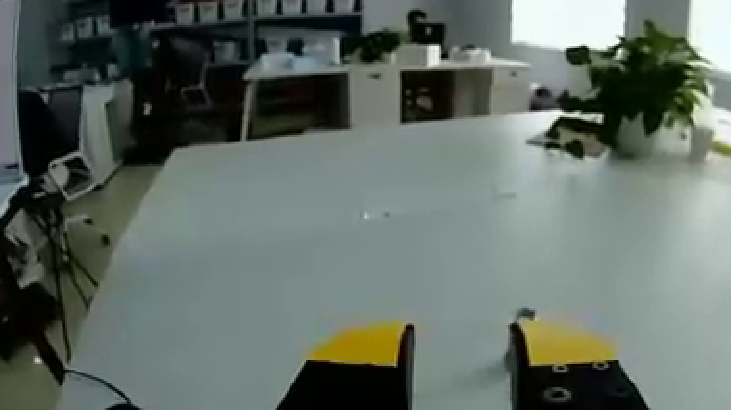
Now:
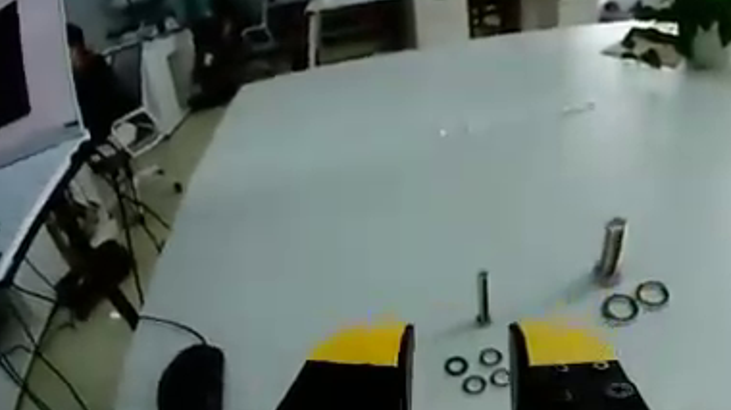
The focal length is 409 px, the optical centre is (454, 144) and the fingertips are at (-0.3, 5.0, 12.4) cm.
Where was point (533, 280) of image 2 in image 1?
[454, 361]
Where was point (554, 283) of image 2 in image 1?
[473, 366]
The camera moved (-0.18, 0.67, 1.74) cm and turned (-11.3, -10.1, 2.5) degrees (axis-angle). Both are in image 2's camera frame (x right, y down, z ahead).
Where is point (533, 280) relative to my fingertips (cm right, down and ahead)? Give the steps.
Match in image 1: (454, 361)
Lens distortion: too large to triangulate
Depth ≈ 36.8 cm
Right of the camera ≈ 7.5 cm
Down from the camera ≈ 12.8 cm
From the fingertips = (right, down, depth) - fingertips = (7.5, 12.8, 36.8) - (-0.3, 5.0, 12.4) = (7.8, 7.8, 24.4) cm
Would the fingertips close on that exact spot? no
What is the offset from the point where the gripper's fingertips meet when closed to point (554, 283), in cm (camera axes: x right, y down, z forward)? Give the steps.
Match in image 1: (473, 366)
Lens distortion: too large to triangulate
Depth ≈ 35.9 cm
Right of the camera ≈ 9.4 cm
Down from the camera ≈ 13.0 cm
From the fingertips = (right, down, depth) - fingertips = (9.4, 13.0, 35.9) - (-0.3, 5.0, 12.4) = (9.7, 8.0, 23.5) cm
Would the fingertips close on that exact spot? no
